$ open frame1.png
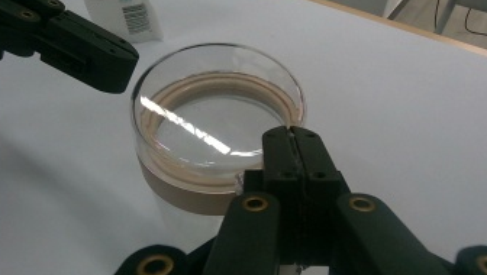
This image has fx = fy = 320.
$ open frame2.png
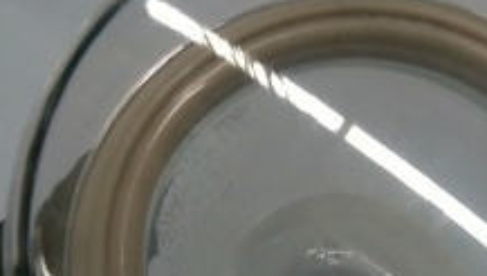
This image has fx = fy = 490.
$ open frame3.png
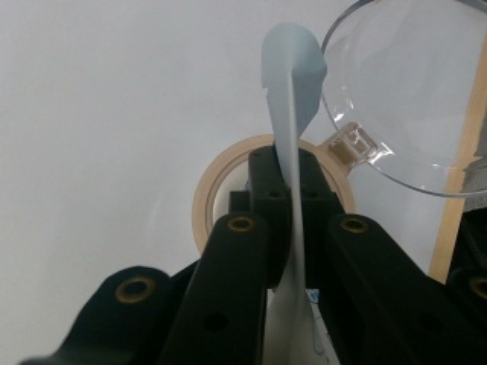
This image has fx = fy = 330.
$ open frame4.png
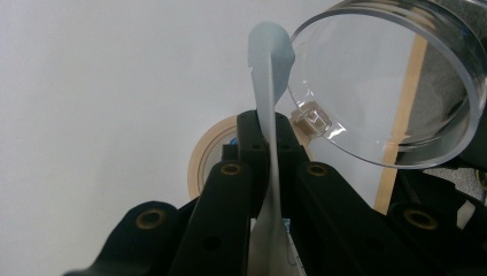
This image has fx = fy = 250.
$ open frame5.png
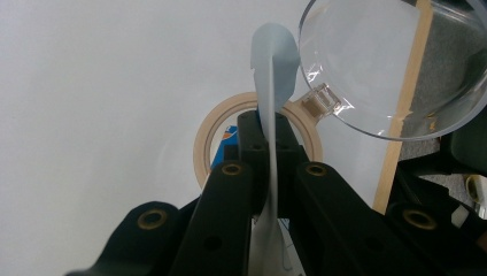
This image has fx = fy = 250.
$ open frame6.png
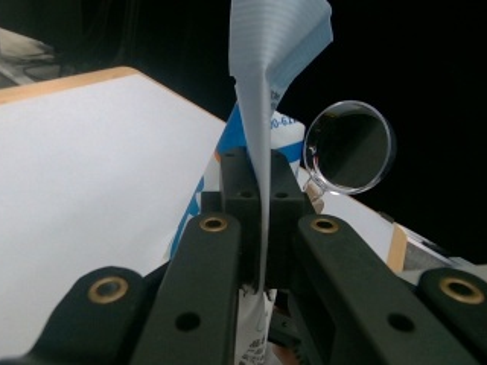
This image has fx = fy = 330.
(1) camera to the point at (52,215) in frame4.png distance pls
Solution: 22.7 cm.
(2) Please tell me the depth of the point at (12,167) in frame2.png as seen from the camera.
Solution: 22.6 cm.
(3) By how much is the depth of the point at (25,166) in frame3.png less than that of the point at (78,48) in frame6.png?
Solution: 150.4 cm.
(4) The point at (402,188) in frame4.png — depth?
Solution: 34.0 cm.
